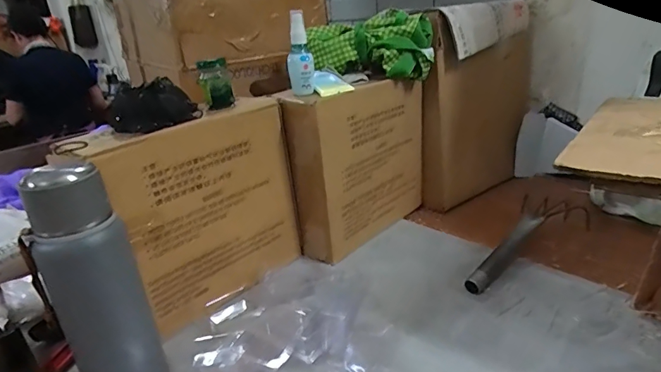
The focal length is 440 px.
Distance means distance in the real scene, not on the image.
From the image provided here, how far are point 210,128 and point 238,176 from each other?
0.275 ft

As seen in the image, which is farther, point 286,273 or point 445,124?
point 445,124

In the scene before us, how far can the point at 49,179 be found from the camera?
39.7cm

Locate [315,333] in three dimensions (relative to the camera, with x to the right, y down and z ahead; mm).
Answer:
(-17, 175, 517)

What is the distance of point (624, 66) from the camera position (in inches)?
33.65

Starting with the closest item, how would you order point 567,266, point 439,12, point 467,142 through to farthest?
1. point 567,266
2. point 439,12
3. point 467,142

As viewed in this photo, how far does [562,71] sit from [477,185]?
0.33 metres

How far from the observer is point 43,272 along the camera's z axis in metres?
0.43

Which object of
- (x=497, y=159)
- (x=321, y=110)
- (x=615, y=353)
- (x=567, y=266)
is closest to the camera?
(x=615, y=353)

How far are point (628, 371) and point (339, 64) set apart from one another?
1.956 ft

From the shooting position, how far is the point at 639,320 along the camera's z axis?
1.759ft

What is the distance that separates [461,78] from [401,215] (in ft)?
0.92

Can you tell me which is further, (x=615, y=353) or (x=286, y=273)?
(x=286, y=273)

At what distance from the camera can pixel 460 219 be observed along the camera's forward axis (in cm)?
88.0

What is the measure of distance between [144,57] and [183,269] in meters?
0.63

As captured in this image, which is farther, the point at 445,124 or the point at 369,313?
the point at 445,124

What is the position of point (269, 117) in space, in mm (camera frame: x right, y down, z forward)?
(-91, -102, 656)

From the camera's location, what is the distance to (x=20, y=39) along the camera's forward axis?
6.670ft

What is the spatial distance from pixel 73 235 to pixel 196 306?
0.24 m

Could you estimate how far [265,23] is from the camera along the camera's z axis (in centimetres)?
84.0

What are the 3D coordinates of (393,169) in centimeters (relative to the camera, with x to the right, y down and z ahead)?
(11.6, -3.0, 80.1)

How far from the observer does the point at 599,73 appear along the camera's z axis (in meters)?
0.90

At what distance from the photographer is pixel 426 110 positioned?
81.9cm
